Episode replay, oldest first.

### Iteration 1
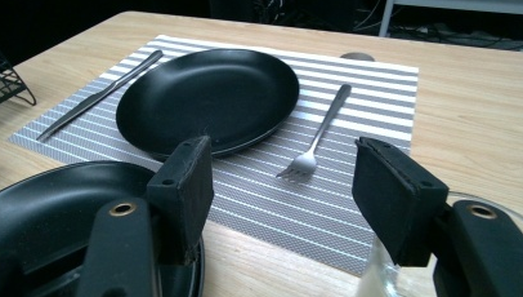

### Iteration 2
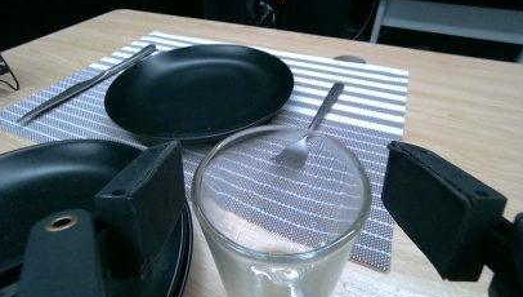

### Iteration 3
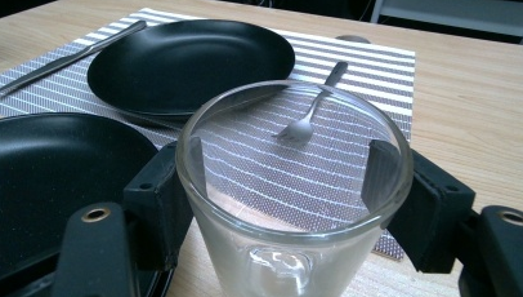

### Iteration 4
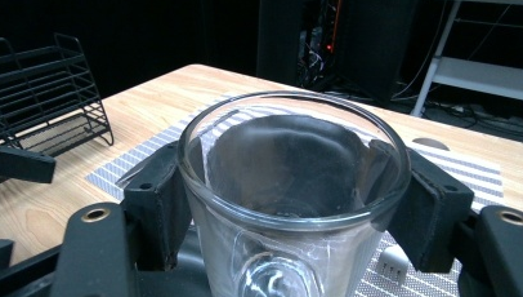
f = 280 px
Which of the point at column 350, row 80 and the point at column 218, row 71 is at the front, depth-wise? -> The point at column 218, row 71, it seems.
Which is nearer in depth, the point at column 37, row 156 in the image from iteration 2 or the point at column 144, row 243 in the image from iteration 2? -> The point at column 144, row 243 in the image from iteration 2 is in front.
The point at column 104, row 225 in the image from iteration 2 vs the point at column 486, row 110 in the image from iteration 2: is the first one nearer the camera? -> yes
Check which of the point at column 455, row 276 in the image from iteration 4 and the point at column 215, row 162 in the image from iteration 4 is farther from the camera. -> The point at column 455, row 276 in the image from iteration 4 is farther.
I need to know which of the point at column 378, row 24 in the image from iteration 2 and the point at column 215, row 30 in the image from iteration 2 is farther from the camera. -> The point at column 378, row 24 in the image from iteration 2 sits farther back.
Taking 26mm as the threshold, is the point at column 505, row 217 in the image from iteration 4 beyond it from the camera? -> yes
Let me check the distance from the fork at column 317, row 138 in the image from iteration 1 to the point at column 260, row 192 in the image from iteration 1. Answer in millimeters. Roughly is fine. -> Approximately 84mm.
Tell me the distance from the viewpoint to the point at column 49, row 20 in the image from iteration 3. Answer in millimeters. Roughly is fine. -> 453mm or so.
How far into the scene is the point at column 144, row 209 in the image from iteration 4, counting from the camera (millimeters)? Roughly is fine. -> Close to 70mm.
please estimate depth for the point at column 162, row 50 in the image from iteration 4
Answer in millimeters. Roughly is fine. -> Somewhere near 1344mm.
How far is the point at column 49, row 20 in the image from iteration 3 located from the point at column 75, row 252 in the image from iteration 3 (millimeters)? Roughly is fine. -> About 556mm, straight-line.
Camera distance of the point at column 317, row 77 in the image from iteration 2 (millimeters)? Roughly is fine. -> Estimated at 375mm.
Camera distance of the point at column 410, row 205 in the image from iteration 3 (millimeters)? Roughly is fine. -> The camera is 81mm from the point at column 410, row 205 in the image from iteration 3.
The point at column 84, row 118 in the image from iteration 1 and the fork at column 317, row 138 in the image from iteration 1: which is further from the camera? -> Farther: the point at column 84, row 118 in the image from iteration 1
